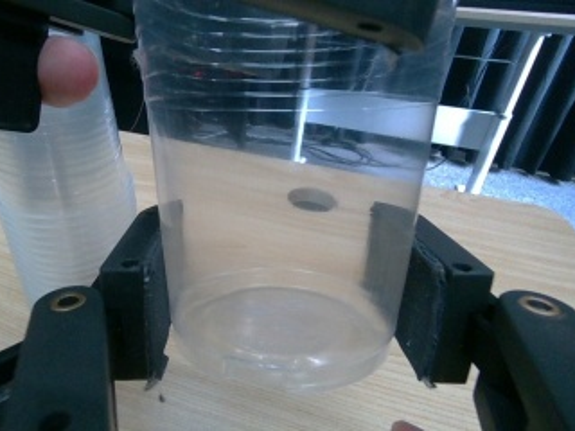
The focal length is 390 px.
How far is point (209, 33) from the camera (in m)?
0.06
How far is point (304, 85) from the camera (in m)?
0.06
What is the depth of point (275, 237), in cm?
7.3
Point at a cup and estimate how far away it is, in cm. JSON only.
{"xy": [288, 180], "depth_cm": 6.9}
